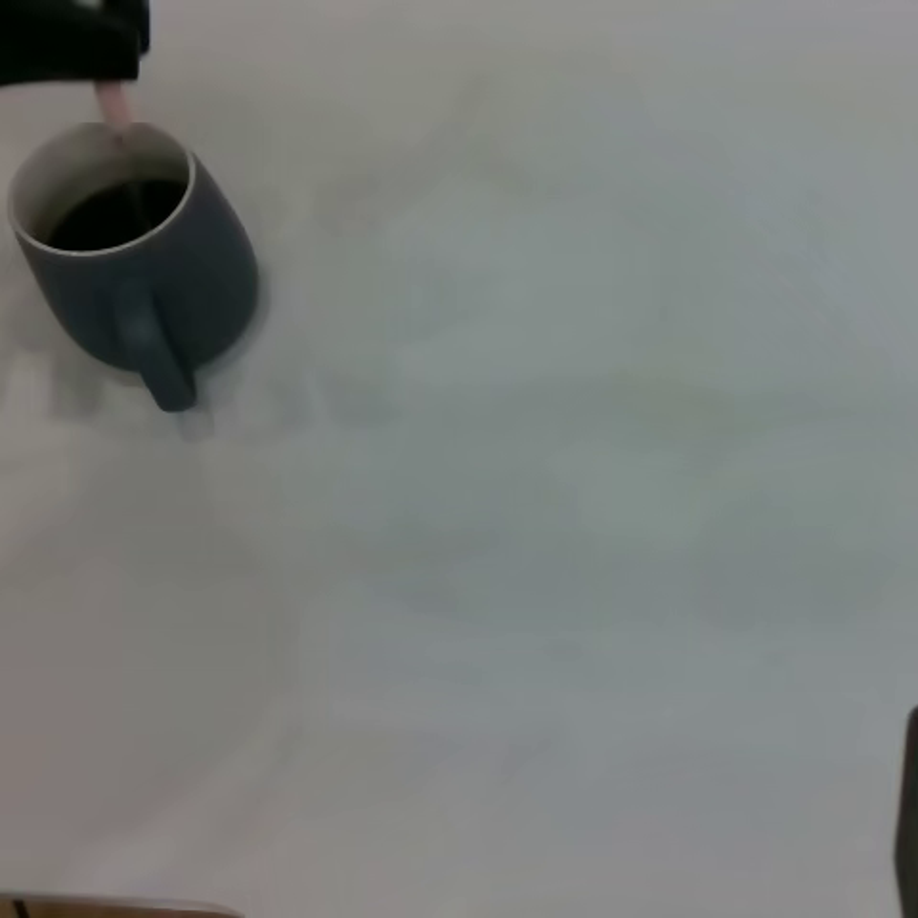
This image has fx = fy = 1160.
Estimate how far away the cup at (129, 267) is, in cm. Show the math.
Real span: about 9.1 cm
Edges: (56, 314), (229, 204)
Span in pixels = sqrt((229 - 56)^2 + (314 - 204)^2) = 205 px
Distance = focal length * real span / span in pixels = 1160 * 9.1 / 205 = 51.5 cm
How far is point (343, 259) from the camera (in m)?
0.597
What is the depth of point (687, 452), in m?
0.544
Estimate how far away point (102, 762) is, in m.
0.466
